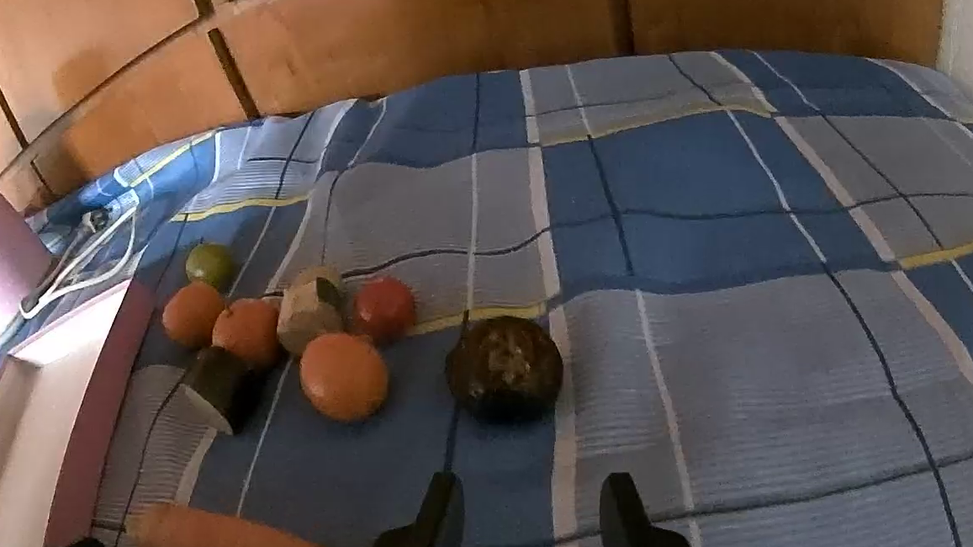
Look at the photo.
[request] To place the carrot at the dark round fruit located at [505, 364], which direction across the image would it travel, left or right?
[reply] Right.
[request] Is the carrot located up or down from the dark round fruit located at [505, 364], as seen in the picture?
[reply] Down.
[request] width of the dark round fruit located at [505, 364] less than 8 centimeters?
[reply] Yes.
